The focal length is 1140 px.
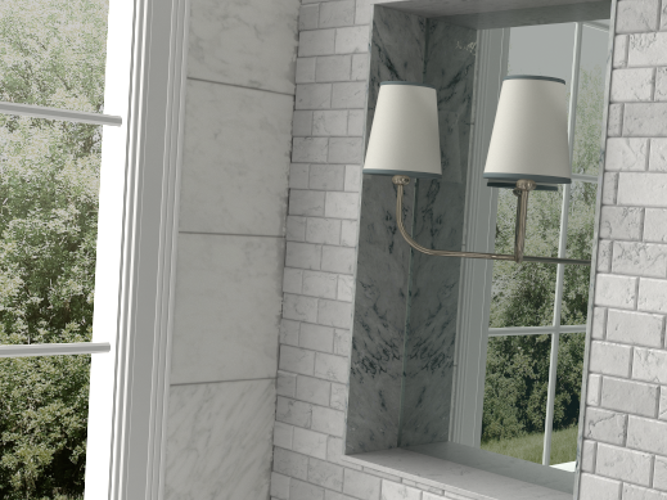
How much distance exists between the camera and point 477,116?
107 inches

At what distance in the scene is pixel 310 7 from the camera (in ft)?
9.54

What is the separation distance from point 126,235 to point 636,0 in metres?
1.24

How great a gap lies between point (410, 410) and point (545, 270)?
55cm

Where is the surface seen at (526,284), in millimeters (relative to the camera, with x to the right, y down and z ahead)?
(444, 80, 2594)

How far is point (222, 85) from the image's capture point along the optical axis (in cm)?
280

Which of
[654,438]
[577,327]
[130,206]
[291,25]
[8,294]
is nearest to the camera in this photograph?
[654,438]

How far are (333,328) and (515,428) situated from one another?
52 cm

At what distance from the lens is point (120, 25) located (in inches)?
105

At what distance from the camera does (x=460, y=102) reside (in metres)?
2.76

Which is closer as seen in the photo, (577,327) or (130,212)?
(577,327)

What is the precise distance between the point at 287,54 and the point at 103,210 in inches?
24.3

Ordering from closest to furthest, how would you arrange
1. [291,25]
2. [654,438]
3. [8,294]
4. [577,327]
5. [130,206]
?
[654,438], [577,327], [130,206], [291,25], [8,294]

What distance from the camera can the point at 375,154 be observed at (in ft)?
8.34

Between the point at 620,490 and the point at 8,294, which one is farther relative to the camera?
the point at 8,294

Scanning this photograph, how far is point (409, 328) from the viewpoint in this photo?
2874 millimetres

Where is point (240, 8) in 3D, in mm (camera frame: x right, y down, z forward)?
(-222, -587, 2822)

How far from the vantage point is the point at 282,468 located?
2949 mm

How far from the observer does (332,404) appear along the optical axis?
2.81 meters

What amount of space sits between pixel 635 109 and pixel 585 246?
0.40 meters

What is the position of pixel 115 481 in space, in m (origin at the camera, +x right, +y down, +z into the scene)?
(-0.50, 0.54, 2.67)

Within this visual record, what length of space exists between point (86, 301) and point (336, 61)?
19.3ft

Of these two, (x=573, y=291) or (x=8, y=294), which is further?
(x=8, y=294)
